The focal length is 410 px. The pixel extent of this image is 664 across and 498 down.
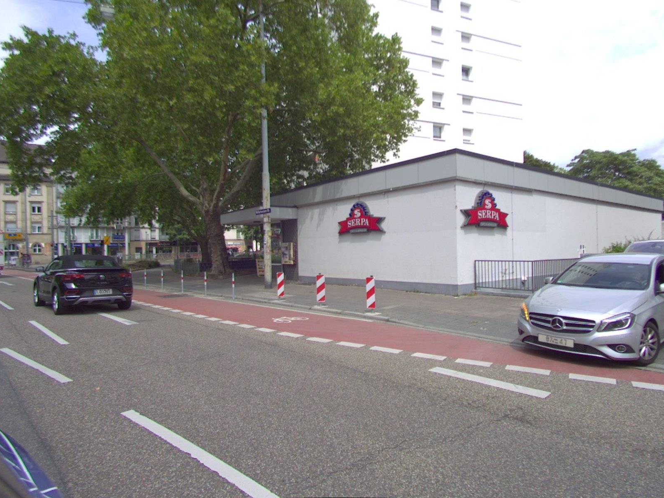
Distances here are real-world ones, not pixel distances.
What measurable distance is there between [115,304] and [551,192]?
16.2 meters

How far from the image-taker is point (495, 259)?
13.9m

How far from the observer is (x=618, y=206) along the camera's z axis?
2131 centimetres

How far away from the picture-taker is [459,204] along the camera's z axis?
1271 centimetres

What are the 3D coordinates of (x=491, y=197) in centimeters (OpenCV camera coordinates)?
(530, -167, 1358)

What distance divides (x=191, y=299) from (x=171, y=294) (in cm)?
211

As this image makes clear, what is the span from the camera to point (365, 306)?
422 inches

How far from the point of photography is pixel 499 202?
46.4ft

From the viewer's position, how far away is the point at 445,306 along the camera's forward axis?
10.6m

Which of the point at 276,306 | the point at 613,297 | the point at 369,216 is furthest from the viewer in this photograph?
the point at 369,216

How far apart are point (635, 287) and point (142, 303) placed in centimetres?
1076

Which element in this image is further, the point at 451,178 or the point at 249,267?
the point at 249,267

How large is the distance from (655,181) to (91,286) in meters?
69.5

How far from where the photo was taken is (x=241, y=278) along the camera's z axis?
22368 millimetres

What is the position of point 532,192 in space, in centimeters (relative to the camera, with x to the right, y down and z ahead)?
(766, -209, 1559)

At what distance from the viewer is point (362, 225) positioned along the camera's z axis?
16.0m

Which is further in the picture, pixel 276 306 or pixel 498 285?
pixel 498 285

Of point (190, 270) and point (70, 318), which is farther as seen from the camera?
point (190, 270)

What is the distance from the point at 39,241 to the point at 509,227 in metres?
89.7

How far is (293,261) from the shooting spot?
19.9 meters

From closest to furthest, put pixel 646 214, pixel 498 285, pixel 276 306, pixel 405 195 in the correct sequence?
1. pixel 276 306
2. pixel 498 285
3. pixel 405 195
4. pixel 646 214

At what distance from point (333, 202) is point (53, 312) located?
34.8 feet

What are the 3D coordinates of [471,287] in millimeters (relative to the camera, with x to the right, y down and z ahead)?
(4441, 1183, 13017)
